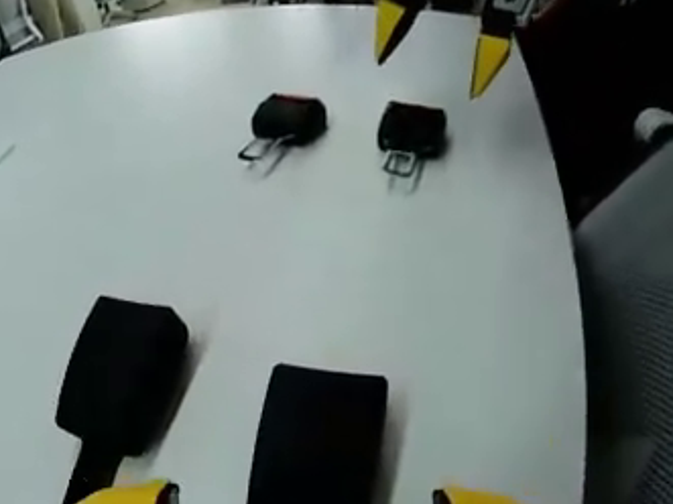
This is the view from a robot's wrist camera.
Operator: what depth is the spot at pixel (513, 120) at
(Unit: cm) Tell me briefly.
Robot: The estimated depth of the spot at pixel (513, 120) from the camera is 35.3 cm.
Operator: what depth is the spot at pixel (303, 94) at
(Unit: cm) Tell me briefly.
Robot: The estimated depth of the spot at pixel (303, 94) from the camera is 38.9 cm.
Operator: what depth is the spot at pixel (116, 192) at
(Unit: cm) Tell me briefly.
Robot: The estimated depth of the spot at pixel (116, 192) from the camera is 30.5 cm.
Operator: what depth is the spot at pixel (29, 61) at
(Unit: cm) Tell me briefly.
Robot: The estimated depth of the spot at pixel (29, 61) from the camera is 64.3 cm.
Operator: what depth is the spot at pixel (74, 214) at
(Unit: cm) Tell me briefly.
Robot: The estimated depth of the spot at pixel (74, 214) from the camera is 29.1 cm.
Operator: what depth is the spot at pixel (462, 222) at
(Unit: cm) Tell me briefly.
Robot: The estimated depth of the spot at pixel (462, 222) from the camera is 26.8 cm.
